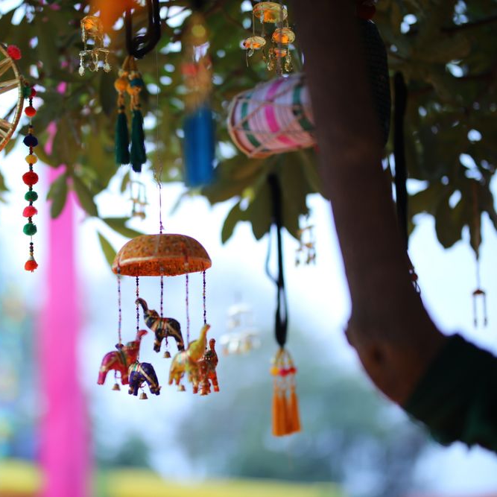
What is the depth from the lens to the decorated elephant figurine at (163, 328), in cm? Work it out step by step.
Edge pixels: (138, 297), (159, 352)
Actual size parallel to the image plane ≈ 8.5 cm
Apparent size = √((159 − 138)² + (352 − 297)²) = 59 px
Focal length ≈ 1910 px
Depth = focal length × actual size ÷ apparent size = 1910 × 8.5 ÷ 59 = 275.2 cm
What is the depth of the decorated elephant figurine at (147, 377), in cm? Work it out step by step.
Edge pixels: (144, 362), (144, 399)
Actual size parallel to the image plane ≈ 5.3 cm
Apparent size = 399 − 362 = 37 px
Depth = focal length × actual size ÷ apparent size = 1910 × 5.3 ÷ 37 = 273.6 cm
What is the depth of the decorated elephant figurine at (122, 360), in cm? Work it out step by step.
Edge pixels: (143, 329), (122, 384)
Actual size parallel to the image plane ≈ 8.5 cm
Apparent size = √((143 − 122)² + (384 − 329)²) = 59 px
Depth = focal length × actual size ÷ apparent size = 1910 × 8.5 ÷ 59 = 275.2 cm
